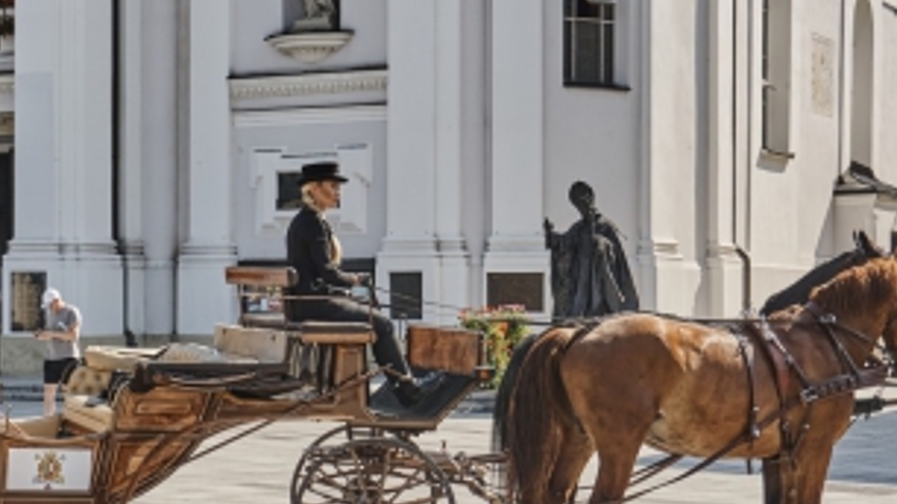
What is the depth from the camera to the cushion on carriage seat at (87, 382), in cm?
1093.8
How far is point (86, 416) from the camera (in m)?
10.391
